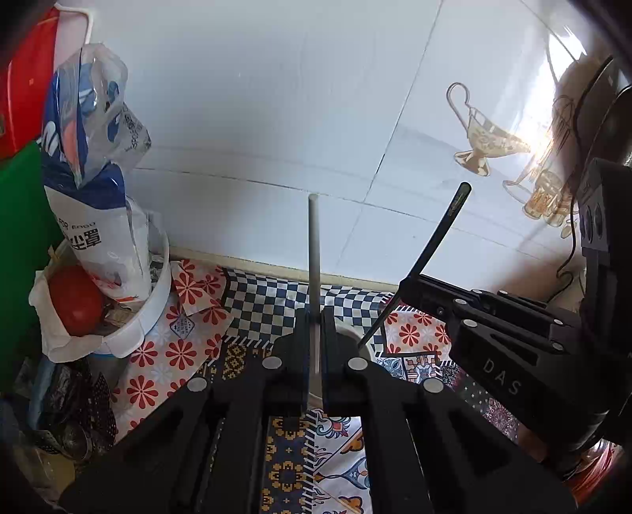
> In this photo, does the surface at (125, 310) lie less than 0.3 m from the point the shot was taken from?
Yes.
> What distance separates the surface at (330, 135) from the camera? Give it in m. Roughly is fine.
0.20
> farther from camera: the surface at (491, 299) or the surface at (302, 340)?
surface at (491, 299)
